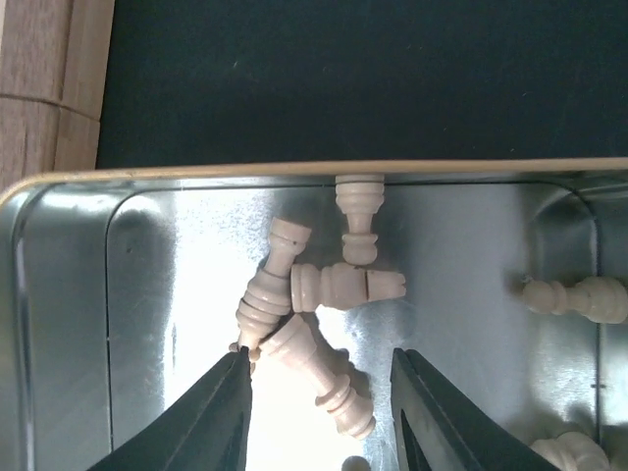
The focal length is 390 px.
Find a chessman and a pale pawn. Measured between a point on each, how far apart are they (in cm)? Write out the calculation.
Chessman: pixel (288, 288), depth: about 13.0 cm
Pale pawn: pixel (290, 345), depth: about 12.8 cm
Difference in the image plane: about 1.9 cm
Depth difference = 13.0 - 12.8 = 0.2 cm
Total distance = sqrt(difference in the image plane^2 + depth difference^2) = sqrt(1.9^2 + 0.2^2) = 1.9 cm
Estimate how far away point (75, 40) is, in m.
0.13
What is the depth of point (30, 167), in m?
0.13
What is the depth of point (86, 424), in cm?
14.9
